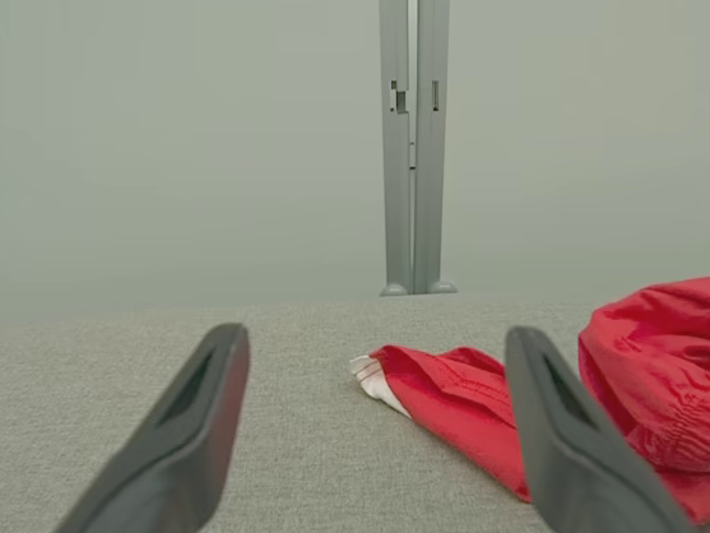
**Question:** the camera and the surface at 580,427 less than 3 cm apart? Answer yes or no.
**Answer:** No

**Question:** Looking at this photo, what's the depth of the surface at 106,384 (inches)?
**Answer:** 15.6 in

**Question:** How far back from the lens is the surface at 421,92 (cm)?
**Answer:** 76.3 cm

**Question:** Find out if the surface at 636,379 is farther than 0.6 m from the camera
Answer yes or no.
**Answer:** No

